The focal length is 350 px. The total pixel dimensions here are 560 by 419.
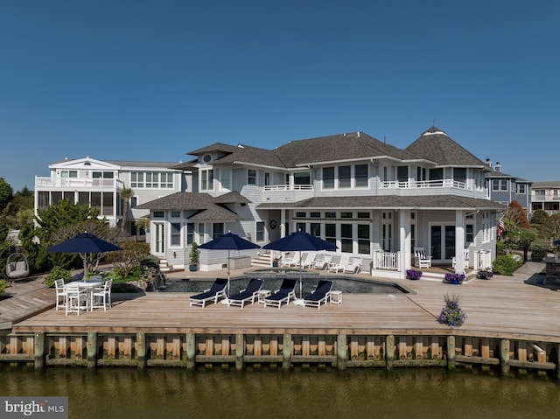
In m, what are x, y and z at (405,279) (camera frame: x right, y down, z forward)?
(6.52, 3.64, 18.11)

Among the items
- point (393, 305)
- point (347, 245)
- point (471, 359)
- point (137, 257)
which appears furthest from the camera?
point (347, 245)

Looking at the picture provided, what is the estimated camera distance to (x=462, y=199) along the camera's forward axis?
19281mm

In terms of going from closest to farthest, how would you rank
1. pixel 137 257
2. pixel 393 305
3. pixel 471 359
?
pixel 471 359, pixel 393 305, pixel 137 257

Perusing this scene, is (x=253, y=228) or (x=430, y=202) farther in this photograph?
(x=253, y=228)

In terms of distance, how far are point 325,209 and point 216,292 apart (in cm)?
1027

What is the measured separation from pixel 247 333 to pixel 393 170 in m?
15.9

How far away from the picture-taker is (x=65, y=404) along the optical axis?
8148mm

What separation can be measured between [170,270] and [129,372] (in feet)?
36.0

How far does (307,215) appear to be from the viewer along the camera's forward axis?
23.5 m

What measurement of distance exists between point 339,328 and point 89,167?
107 feet

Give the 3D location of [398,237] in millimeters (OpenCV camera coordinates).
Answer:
(7244, 1711, 21297)

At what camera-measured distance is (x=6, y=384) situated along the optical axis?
30.8 feet

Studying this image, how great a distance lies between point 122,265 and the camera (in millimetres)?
17188

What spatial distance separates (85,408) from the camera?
8.23 meters

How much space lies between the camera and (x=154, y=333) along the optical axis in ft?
33.4

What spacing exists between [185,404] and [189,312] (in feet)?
11.9

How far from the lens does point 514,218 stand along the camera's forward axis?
129 ft

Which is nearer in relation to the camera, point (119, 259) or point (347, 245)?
point (119, 259)

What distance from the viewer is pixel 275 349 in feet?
33.8

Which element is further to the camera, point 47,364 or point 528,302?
point 528,302

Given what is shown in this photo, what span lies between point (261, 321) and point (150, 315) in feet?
12.0

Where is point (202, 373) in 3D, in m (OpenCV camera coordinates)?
(-2.21, 4.70, 9.97)
